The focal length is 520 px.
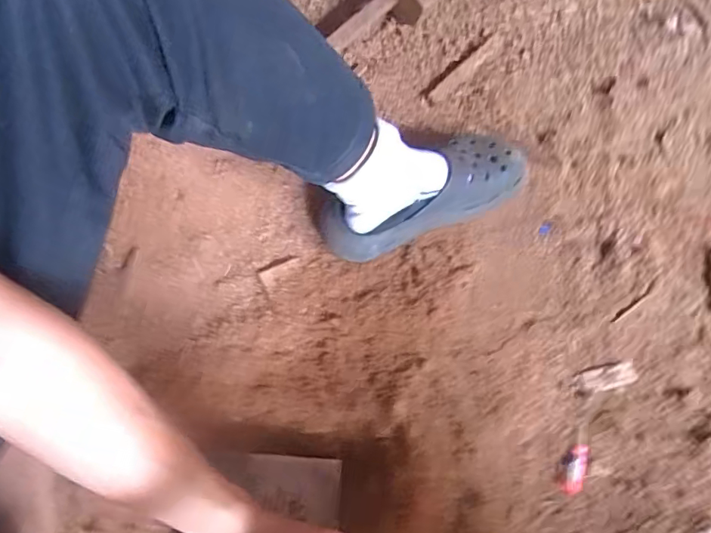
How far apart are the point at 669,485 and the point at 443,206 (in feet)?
1.25

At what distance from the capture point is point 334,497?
1.718 ft

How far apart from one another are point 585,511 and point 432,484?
16.5 cm

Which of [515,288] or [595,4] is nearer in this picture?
[515,288]

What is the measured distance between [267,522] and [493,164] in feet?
1.49

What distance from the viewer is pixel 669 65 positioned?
29.41 inches

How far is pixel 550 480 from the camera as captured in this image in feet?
1.80

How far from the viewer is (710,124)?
0.72m

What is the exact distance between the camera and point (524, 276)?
64.0 centimetres

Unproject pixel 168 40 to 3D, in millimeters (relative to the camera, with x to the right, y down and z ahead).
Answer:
(-110, -133, 301)

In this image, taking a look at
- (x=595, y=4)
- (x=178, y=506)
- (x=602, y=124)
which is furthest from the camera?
(x=595, y=4)

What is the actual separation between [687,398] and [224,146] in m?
0.58

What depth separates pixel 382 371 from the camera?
576 mm

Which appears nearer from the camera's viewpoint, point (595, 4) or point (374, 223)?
point (374, 223)

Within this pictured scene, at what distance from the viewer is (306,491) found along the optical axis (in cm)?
52.0

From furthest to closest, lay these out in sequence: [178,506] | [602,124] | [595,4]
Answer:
[595,4] > [602,124] > [178,506]

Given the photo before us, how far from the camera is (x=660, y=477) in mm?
563

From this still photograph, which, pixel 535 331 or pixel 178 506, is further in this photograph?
pixel 535 331

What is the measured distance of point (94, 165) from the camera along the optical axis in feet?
1.05

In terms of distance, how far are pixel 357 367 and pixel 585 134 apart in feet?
1.44

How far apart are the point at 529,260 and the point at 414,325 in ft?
0.57

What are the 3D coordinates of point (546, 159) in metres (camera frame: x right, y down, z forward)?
(0.249, -0.139, 0.682)

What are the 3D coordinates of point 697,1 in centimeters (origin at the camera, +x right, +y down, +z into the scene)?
(51.2, -39.8, 79.1)
